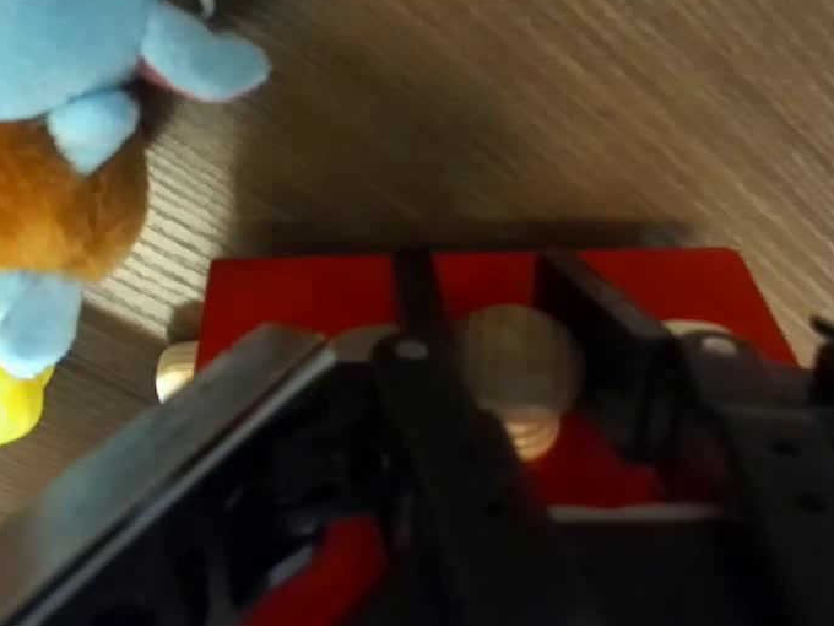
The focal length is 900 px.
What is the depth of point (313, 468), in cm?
11.8
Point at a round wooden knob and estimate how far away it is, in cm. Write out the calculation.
Location: (523, 361)
Endpoints: (479, 310), (561, 414)
Span in pixels = √((561 − 479)² + (414 − 310)²) = 132 px
Real span ≈ 2.4 cm
Depth = focal length × real span / span in pixels = 900 × 2.4 / 132 = 16.4 cm
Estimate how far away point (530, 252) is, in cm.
21.2
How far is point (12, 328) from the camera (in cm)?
16.7
